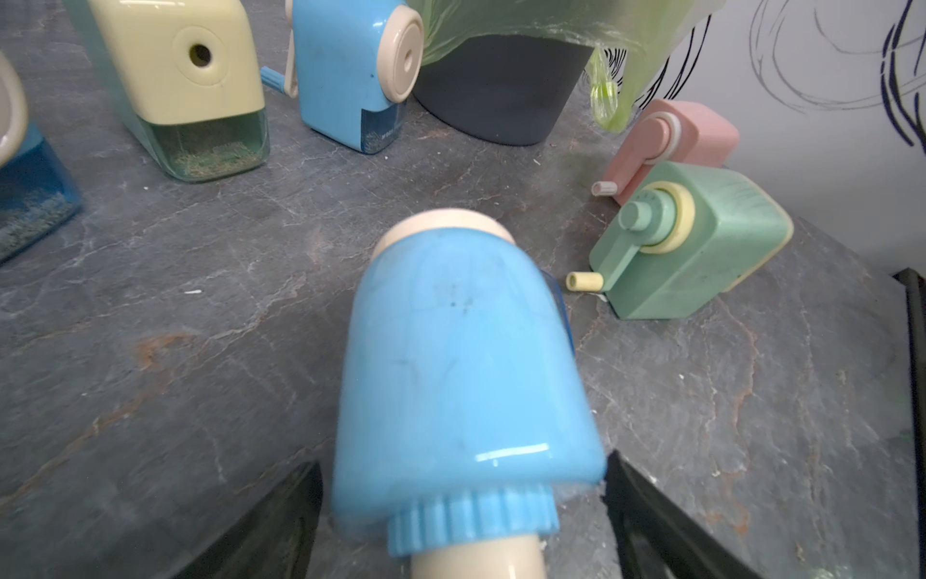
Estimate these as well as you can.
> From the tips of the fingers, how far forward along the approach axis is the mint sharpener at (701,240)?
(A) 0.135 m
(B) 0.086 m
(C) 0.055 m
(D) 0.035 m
(B) 0.086 m
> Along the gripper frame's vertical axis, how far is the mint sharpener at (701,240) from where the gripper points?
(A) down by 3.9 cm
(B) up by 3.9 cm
(B) up by 3.9 cm
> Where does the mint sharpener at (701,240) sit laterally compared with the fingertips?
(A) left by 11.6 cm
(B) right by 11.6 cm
(B) right by 11.6 cm
